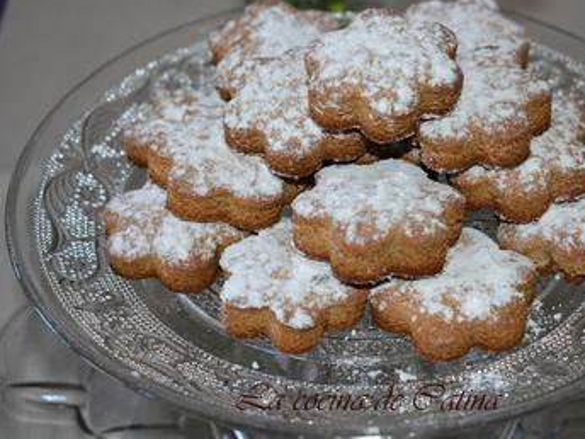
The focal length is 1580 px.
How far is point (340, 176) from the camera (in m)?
0.578
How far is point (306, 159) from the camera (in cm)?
57.3
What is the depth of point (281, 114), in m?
0.577
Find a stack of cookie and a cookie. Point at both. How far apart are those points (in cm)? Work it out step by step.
Stack of cookie: at (369, 181), depth ≈ 57.2 cm
Cookie: at (378, 222), depth ≈ 55.1 cm
Offset in the image plane ≈ 1.5 cm
Depth offset = 57.2 - 55.1 = 2.1 cm
Straight-line distance = sqrt(offset in the image plane^2 + depth offset^2) = sqrt(1.5^2 + 2.1^2) = 2.6 cm
